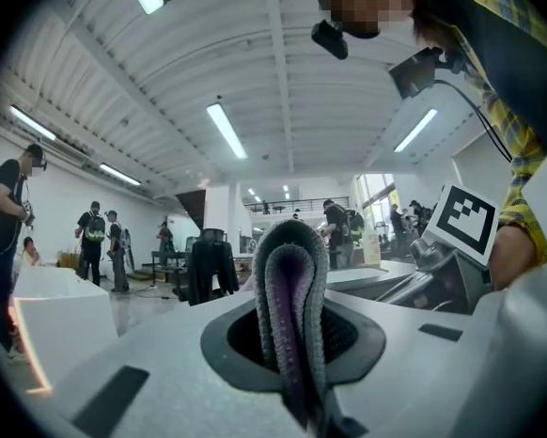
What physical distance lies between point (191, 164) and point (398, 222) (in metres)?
5.66

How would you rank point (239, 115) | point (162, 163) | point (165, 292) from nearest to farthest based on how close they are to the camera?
point (239, 115) < point (165, 292) < point (162, 163)

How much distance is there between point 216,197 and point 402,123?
15.642ft

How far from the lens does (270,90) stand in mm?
1528

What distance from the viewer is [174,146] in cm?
243.1

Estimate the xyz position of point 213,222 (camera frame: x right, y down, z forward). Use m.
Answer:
(-1.674, 0.096, 3.875)

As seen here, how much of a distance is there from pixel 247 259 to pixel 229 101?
9.580 ft

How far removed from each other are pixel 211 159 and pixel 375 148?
3726 mm

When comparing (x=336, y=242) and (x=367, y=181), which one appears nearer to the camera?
(x=336, y=242)

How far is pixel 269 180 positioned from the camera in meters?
3.73

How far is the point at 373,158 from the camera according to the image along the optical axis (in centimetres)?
267.8

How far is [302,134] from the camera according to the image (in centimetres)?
239.4

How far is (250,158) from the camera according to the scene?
10.259 ft

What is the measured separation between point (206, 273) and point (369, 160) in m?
3.90

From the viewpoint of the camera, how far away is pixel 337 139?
2.47m

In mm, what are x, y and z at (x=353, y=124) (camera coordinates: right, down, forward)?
(1418, -1714, 2029)

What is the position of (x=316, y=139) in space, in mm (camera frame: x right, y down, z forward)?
(829, -1586, 2514)

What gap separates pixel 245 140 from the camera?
2533 mm

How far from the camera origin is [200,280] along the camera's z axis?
128.3 cm

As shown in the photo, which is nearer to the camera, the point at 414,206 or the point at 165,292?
the point at 165,292

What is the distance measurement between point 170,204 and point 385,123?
644.8cm

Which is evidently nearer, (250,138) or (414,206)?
(250,138)

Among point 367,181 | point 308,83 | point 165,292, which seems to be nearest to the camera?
point 308,83
